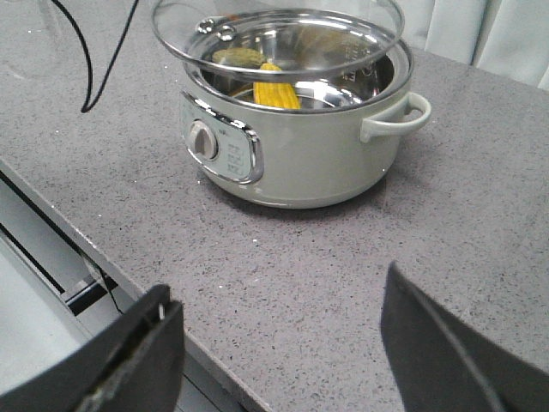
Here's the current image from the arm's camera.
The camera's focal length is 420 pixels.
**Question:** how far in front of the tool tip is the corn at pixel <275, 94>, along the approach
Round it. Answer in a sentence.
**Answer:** In the gripper's forward direction, the gap from the tips to the corn at pixel <275, 94> measures 14 inches.

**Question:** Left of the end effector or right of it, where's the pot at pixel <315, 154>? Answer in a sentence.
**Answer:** To line up with the pot, the gripper must shift right.

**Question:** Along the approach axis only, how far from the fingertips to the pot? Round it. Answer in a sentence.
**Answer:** The remaining forward travel before the fingers are even with the pot is 11 inches.

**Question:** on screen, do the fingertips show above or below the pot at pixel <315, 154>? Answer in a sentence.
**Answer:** In the picture, the fingertips are below the pot at pixel <315, 154>.

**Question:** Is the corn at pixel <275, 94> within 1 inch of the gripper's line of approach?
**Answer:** Yes.

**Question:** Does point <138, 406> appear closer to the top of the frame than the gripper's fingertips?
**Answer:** No.

